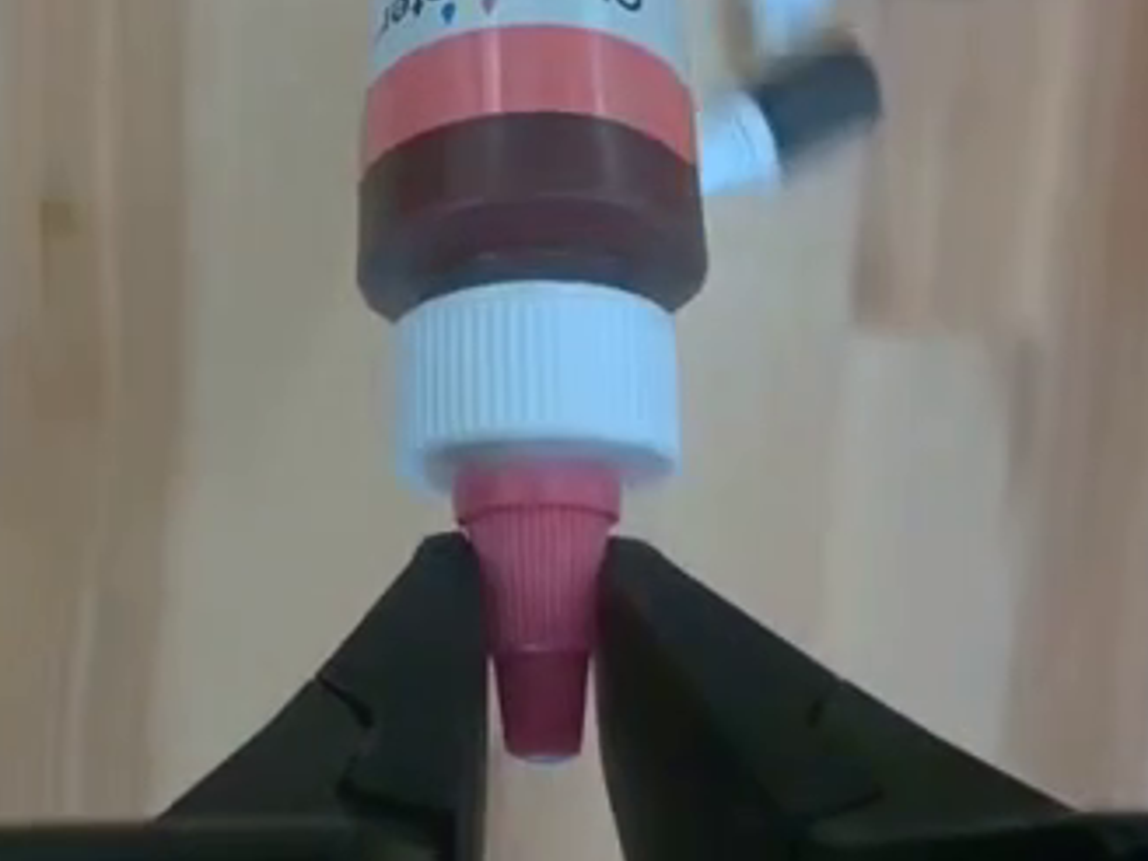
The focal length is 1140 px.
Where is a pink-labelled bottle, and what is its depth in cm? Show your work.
Location: (530, 127)
Endpoints: (362, 253), (705, 253)
Size in pixels = 705 - 362 = 343 px
True size ≈ 3.2 cm
Depth = focal length · true size / size in pixels = 1140 · 3.2 / 343 = 10.6 cm
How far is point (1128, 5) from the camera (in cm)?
23.8
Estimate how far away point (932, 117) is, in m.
0.236
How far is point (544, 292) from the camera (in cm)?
10.2
